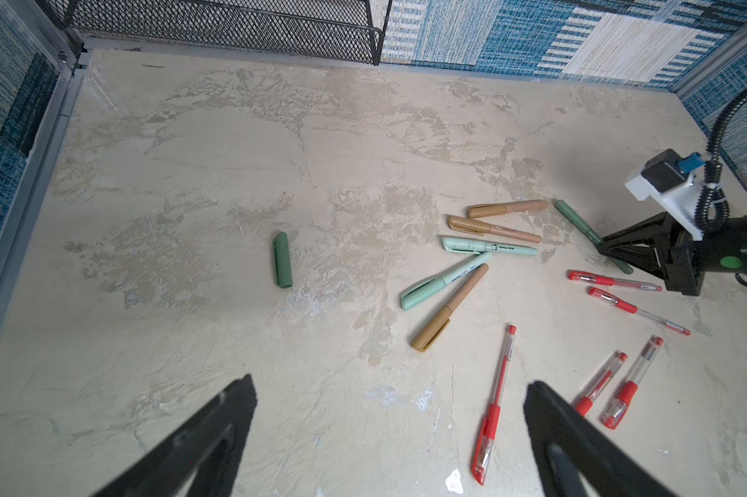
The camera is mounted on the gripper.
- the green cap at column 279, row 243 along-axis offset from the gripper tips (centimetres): 21
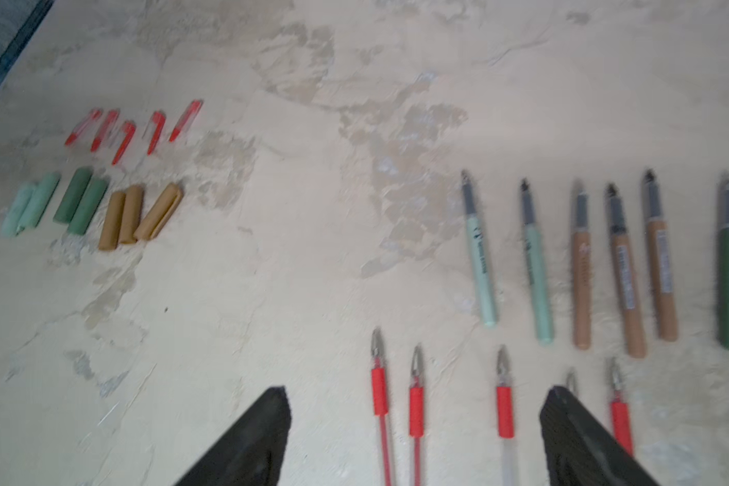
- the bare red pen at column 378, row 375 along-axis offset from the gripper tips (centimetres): 12
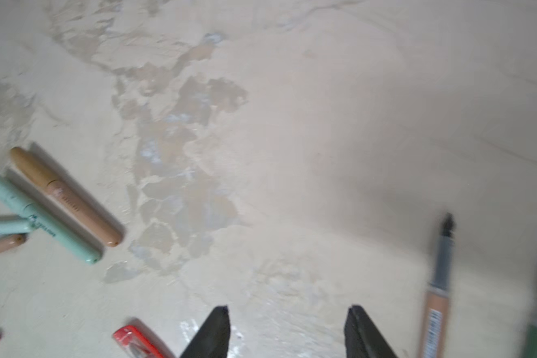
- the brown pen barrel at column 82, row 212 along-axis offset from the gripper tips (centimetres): 12
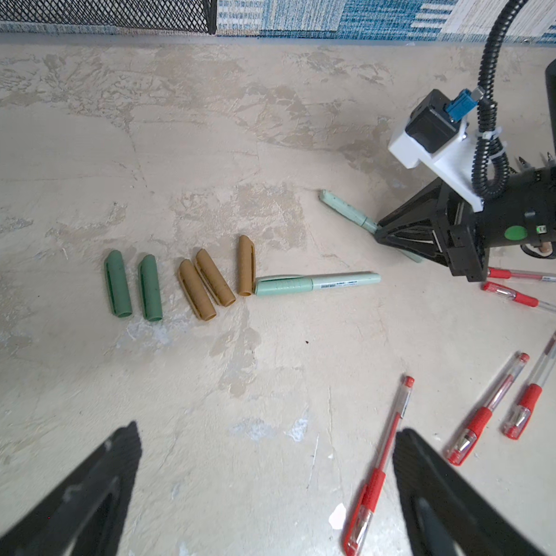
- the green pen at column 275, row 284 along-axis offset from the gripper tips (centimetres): 21
